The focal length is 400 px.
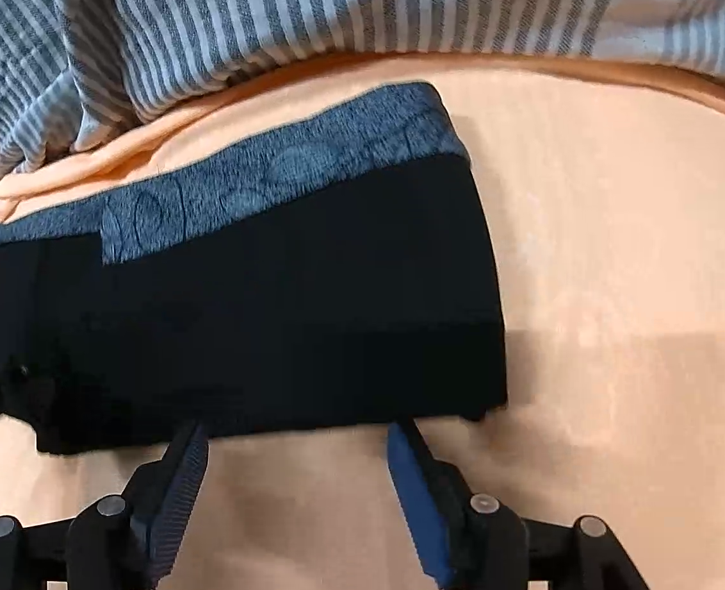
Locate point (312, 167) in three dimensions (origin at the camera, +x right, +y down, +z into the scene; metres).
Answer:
(-0.022, -0.060, 0.178)

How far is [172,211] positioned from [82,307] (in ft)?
0.40

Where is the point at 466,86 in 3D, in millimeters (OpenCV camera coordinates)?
(73, -136, 227)

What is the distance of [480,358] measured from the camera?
0.15m

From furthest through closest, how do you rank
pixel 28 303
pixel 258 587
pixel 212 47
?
pixel 28 303 > pixel 212 47 > pixel 258 587

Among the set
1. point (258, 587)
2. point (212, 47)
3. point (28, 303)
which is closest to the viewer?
point (258, 587)

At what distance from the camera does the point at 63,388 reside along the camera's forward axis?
218 millimetres

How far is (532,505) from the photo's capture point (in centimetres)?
15.4

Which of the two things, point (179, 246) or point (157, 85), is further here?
point (157, 85)

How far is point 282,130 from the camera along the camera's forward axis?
0.20 m

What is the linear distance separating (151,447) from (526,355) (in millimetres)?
222

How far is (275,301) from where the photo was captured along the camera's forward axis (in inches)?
7.21

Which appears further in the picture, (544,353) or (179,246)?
(179,246)

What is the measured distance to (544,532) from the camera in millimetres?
70

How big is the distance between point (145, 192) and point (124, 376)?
0.388 ft

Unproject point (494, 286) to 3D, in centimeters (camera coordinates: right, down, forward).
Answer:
(5.2, -0.4, 14.9)

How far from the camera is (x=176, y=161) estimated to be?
0.938 feet

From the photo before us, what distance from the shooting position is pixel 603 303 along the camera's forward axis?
17.4 cm

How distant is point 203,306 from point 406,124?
141 millimetres

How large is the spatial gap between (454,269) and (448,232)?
0.051ft

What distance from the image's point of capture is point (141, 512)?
62 mm

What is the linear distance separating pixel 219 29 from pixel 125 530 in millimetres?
261
